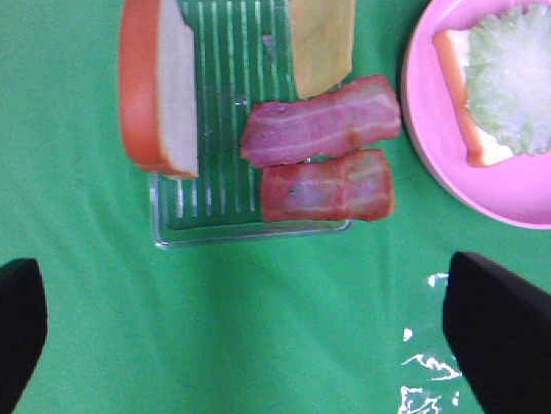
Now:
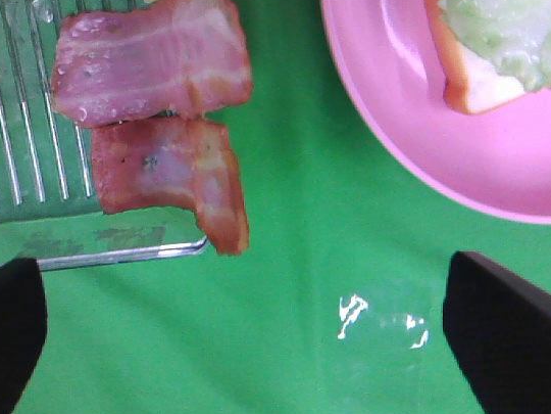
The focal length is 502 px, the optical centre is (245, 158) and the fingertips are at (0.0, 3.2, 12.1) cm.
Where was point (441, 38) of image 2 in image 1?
[466, 125]
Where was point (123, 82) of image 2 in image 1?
[283, 142]
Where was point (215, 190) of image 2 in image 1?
[369, 186]
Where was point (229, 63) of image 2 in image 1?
[387, 118]
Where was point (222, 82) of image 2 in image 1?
[381, 127]
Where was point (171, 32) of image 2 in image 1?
[334, 110]
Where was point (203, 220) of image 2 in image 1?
[348, 211]
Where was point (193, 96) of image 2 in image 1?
[353, 139]
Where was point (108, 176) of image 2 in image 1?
[269, 197]
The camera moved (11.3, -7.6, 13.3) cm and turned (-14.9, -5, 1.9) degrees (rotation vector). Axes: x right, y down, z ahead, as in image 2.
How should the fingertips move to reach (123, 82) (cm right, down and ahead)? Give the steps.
Match in image 1: (283, 142)
Lens distortion: small
Without the rotation = (283, 142) rotated by (14.9, 5, -1.9) degrees = (328, 4)
Parallax in x = 328 - 123 = 205 px
Pixels from centre = 328 - 245 = 83 px
Depth = (focal length · move right - pixels from centre · move ahead) / parallax = (502 · 11.3 - 83 · 13.3) / 205 = (5672.6 - 1103.9) / 205 = 4568.7 / 205 = 22.3 cm
Right of the camera = (x - centre x) · depth / focal length = (123 - 245) · 22.3 / 502 = -5.4 cm
Down from the camera = (y - centre y) · depth / focal length = (82 - 158) · 22.3 / 502 = -3.4 cm
From the fingertips = (right, down, depth) - fingertips = (-5.4, -3.4, 22.3) - (0.0, 3.2, 12.1) = (-5.4, -6.6, 10.2) cm
Is that point where the fingertips would close? no
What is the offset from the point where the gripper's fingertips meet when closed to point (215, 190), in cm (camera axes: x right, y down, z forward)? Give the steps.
Match in image 1: (369, 186)
Lens distortion: small
Without the rotation = (369, 186) rotated by (14.9, 5, -1.9) degrees = (419, 48)
Parallax in x = 419 - 215 = 204 px
Pixels from centre = 419 - 245 = 174 px
Depth = (focal length · move right - pixels from centre · move ahead) / parallax = (502 · 11.3 - 174 · 13.3) / 204 = (5672.6 - 2314.2) / 204 = 3358.4 / 204 = 16.5 cm
Right of the camera = (x - centre x) · depth / focal length = (215 - 245) · 16.5 / 502 = -1.0 cm
Down from the camera = (y - centre y) · depth / focal length = (190 - 158) · 16.5 / 502 = 1.1 cm
From the fingertips = (right, down, depth) - fingertips = (-1.0, 1.1, 16.5) - (0.0, 3.2, 12.1) = (-1.0, -2.1, 4.4) cm
Is that point where the fingertips would close? no
